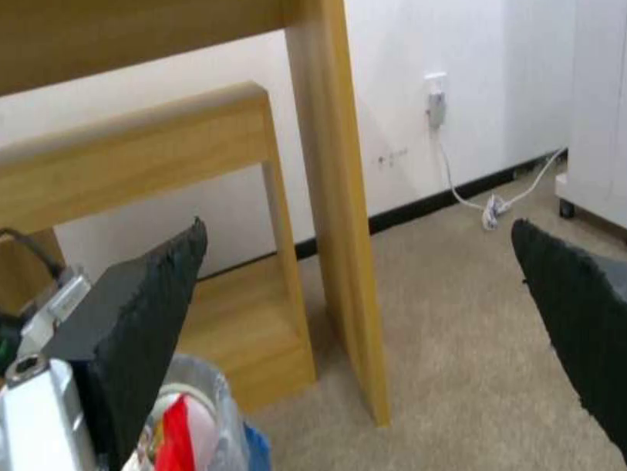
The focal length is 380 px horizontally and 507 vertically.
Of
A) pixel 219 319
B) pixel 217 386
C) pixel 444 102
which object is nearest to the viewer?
pixel 217 386

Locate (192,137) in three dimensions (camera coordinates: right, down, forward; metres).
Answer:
(-0.201, -0.124, 0.644)

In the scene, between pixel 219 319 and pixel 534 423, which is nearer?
pixel 534 423

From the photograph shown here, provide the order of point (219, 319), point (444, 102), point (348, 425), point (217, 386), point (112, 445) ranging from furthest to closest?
point (444, 102)
point (219, 319)
point (348, 425)
point (217, 386)
point (112, 445)

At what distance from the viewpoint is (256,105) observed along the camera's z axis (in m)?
0.653

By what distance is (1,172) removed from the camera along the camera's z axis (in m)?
0.597

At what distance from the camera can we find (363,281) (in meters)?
0.619

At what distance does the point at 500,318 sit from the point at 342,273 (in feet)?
1.325

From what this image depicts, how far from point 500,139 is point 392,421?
104.3 cm

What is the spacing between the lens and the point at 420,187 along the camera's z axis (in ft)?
4.491

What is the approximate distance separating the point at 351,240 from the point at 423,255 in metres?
0.612

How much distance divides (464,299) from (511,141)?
0.721 meters

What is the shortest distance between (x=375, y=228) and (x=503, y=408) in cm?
74.1

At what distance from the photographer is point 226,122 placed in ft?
2.131

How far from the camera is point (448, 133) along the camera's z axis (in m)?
1.337

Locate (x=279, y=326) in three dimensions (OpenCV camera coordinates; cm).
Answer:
(-7.3, 15.3, 85.3)

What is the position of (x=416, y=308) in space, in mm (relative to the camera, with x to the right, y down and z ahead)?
(269, 140, 955)

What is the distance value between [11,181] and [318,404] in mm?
603

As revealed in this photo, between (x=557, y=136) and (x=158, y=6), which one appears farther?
(x=557, y=136)

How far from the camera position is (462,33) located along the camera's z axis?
1251 mm

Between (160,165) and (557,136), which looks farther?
(557,136)

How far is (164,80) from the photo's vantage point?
103.8 centimetres

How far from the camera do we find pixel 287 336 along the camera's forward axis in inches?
32.21
